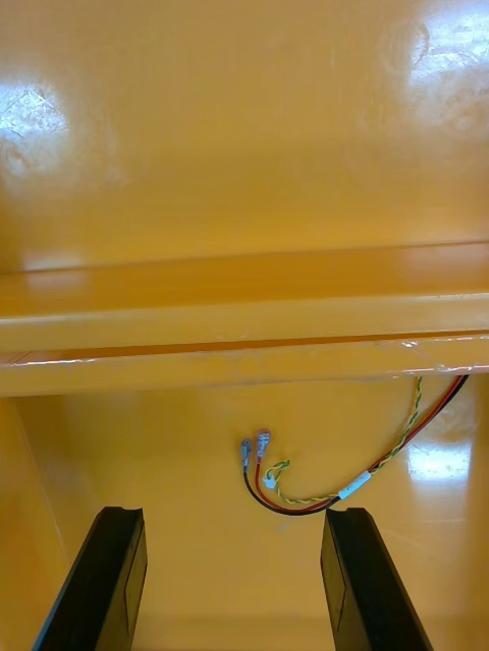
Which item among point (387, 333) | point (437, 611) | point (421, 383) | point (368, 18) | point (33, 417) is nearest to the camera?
point (387, 333)

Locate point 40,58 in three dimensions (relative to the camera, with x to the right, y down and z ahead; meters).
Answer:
(-0.088, -0.120, 0.179)

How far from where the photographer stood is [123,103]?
182mm

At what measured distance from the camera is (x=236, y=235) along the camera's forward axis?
0.657 ft

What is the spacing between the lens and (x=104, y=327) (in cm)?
15.1

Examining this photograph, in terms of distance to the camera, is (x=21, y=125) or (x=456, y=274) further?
(x=21, y=125)

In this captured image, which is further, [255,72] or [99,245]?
[99,245]

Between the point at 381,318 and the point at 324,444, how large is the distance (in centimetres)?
12.3

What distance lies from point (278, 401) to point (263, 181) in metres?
0.119

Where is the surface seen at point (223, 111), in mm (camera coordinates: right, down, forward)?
(-6, -97, 181)

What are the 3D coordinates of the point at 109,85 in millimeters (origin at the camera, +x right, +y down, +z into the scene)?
(-57, -109, 180)

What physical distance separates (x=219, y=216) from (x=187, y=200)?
0.017m

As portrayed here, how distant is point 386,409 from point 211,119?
178mm

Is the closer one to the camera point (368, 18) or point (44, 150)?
point (368, 18)

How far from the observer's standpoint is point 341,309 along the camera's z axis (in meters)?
0.140

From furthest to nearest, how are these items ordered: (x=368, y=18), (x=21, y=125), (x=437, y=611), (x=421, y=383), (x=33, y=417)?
1. (x=437, y=611)
2. (x=33, y=417)
3. (x=421, y=383)
4. (x=21, y=125)
5. (x=368, y=18)

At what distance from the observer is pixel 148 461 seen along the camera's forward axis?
0.251 meters

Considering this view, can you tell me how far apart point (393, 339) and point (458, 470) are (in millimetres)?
151

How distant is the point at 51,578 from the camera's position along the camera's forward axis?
0.905 feet

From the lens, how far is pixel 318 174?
188 mm

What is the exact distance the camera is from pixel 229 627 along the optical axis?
0.297 metres

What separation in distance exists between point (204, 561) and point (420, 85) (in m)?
0.306

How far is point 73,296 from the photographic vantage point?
0.171m
